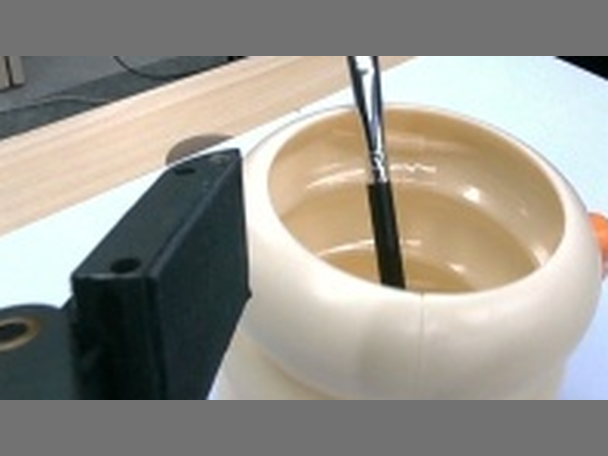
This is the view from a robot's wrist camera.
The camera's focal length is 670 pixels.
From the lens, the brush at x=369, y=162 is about 7.7 inches away.
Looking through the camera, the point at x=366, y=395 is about 6.1 inches away.
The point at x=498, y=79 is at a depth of 17.1 inches.
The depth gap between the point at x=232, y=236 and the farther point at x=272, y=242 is 2.4 inches.
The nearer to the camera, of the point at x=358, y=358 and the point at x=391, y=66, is the point at x=358, y=358.
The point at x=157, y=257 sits 2.9 inches from the camera.
